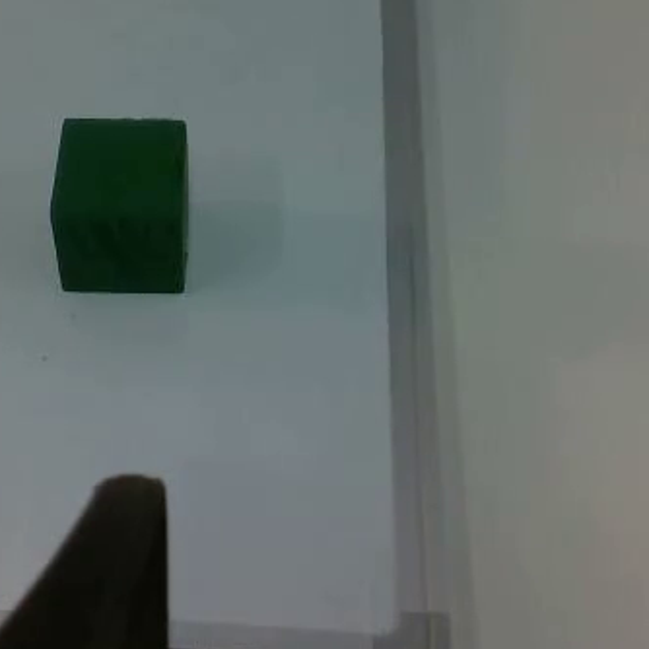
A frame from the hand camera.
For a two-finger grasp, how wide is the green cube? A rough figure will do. Roughly 5 centimeters.
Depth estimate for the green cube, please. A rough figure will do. Roughly 43 centimeters.
